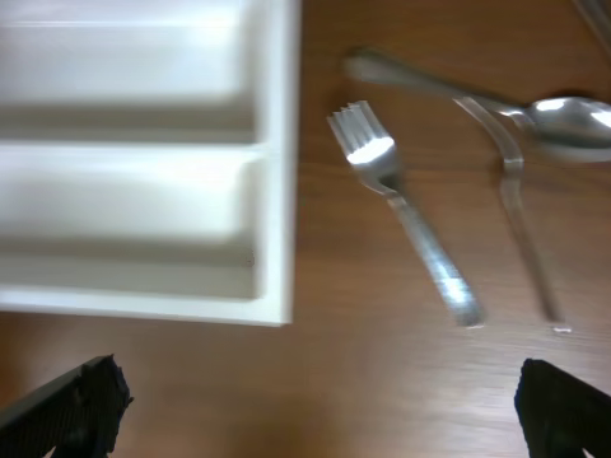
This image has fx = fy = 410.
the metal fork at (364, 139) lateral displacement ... right: 3.3 centimeters
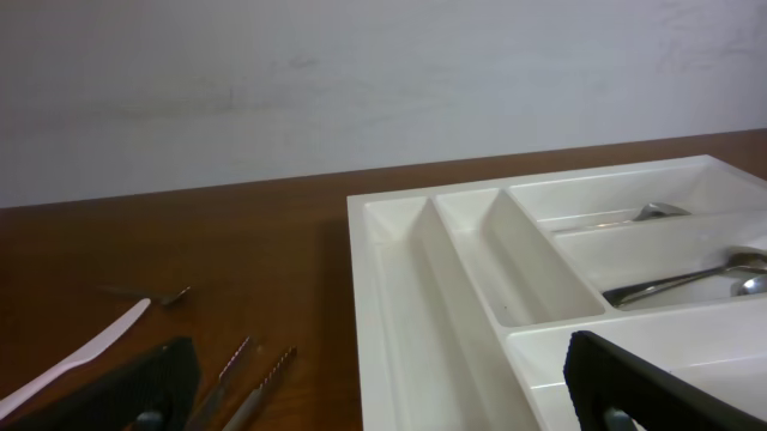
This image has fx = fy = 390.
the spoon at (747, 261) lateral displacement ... right: 33.6 centimeters
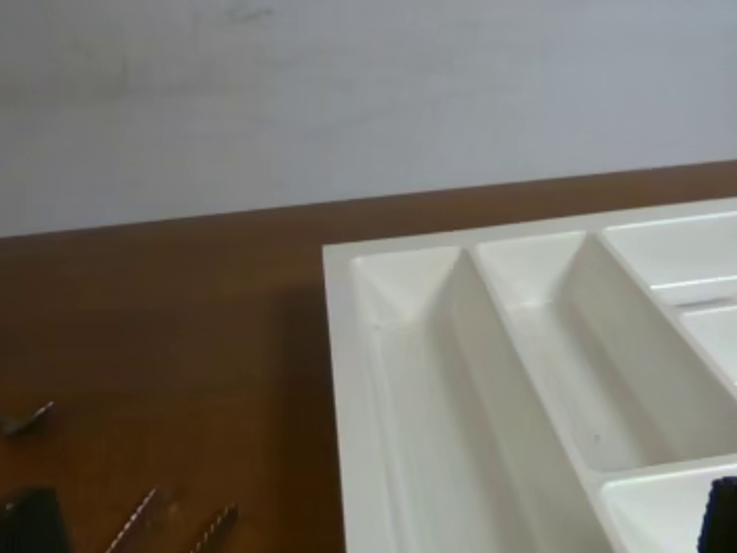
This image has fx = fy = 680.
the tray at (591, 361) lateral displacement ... right: 11.8 centimeters
